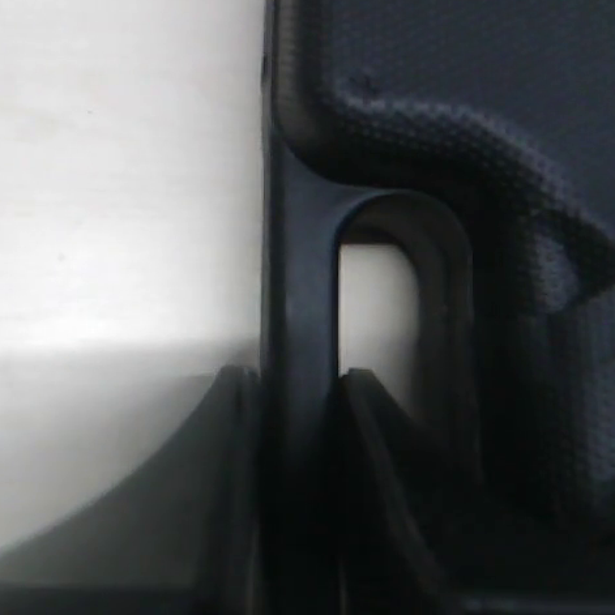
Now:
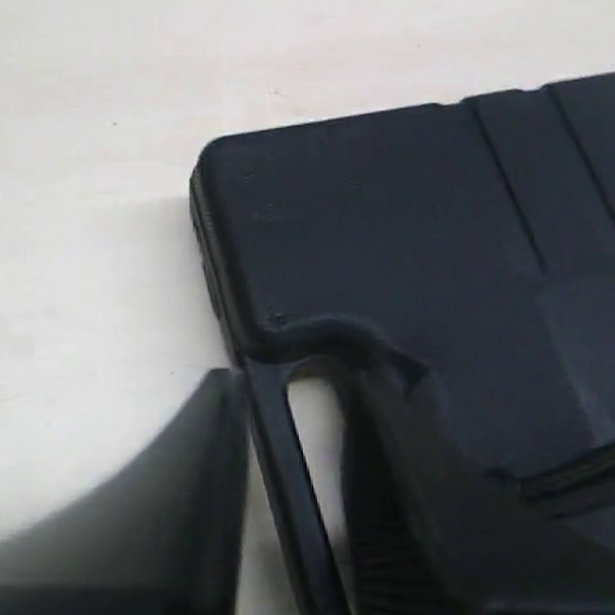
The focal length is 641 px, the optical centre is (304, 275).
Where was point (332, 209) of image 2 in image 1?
out of view
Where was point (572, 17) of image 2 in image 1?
out of view
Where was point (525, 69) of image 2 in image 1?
out of view
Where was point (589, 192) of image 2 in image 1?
out of view
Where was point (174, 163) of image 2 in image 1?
out of view
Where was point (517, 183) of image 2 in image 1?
out of view
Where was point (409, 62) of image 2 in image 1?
out of view
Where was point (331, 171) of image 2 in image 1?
out of view
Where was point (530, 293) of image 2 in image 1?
out of view
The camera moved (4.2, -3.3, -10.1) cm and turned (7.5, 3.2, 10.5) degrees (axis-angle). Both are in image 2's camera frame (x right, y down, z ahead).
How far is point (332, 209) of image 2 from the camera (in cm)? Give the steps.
In image 1: out of view, so can't triangulate
Depth by eye ≈ 23.6 cm
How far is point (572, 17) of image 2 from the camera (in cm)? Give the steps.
In image 1: out of view, so can't triangulate
Depth by eye ≈ 37.3 cm
